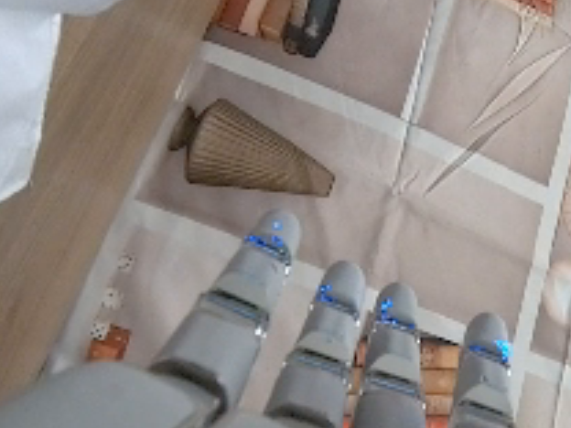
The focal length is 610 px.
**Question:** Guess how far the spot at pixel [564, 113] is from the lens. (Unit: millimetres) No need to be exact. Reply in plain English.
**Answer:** I'd say 580 mm.

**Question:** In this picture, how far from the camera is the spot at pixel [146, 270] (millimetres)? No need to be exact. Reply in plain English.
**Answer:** I'd estimate 520 mm.

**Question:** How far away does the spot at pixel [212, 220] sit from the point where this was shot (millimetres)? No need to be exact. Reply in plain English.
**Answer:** That's 534 mm.

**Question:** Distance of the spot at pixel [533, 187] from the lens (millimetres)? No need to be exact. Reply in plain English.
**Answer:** It's about 556 mm away.

